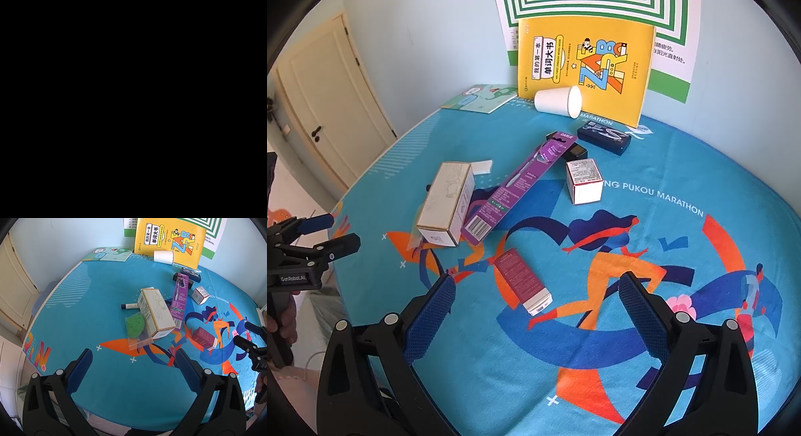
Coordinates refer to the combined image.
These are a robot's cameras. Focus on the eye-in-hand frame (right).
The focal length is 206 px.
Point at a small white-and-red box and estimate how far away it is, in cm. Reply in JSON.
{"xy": [584, 181], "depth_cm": 24.6}
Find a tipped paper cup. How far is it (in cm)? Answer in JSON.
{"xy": [558, 100], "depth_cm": 36.6}
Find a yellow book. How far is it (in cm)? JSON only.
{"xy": [586, 67], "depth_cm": 34.5}
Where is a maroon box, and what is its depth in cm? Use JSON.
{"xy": [522, 279], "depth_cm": 20.0}
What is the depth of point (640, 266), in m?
0.218
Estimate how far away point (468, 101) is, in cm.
53.4
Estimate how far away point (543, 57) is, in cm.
38.1
